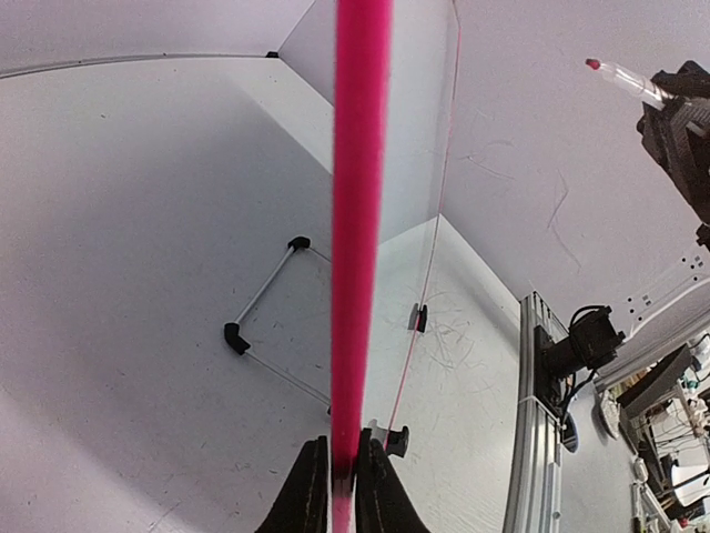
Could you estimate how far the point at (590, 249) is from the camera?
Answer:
Its depth is about 64.8 cm.
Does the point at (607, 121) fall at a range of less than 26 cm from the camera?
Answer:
Nope.
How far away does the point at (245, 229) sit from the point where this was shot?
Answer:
Maybe 35.2 cm.
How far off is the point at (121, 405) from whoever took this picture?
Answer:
Depth: 19.1 cm.
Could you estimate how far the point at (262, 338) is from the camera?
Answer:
The depth is 29.1 cm.
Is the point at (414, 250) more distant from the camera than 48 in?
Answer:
Nope.
